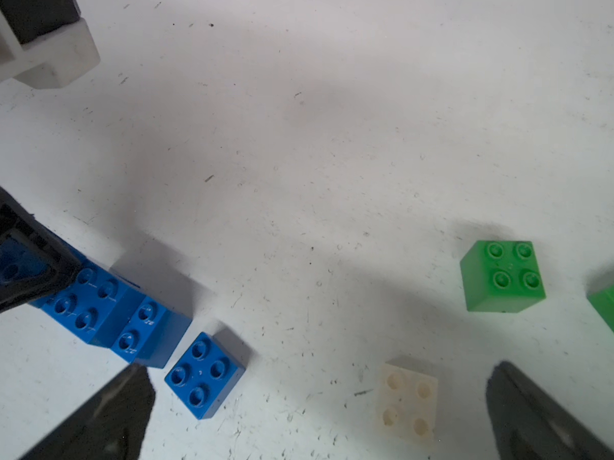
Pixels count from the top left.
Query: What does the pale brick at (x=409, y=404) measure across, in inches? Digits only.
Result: 1.3
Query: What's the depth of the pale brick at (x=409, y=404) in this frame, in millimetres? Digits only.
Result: 185
